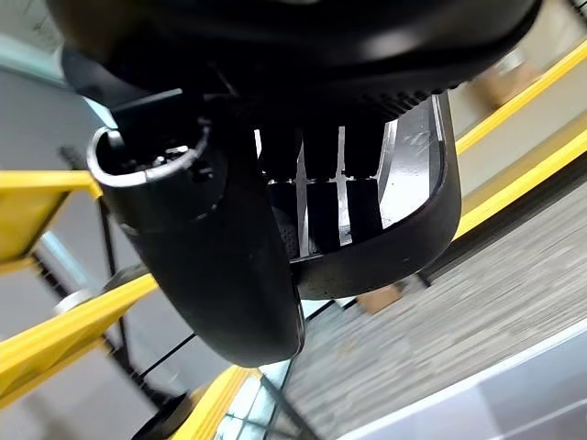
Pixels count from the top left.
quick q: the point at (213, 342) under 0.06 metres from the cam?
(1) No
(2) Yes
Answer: 1
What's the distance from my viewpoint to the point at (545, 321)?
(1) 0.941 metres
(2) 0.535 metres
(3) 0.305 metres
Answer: 1
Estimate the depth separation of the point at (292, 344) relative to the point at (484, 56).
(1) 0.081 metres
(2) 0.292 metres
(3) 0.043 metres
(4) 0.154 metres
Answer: 3
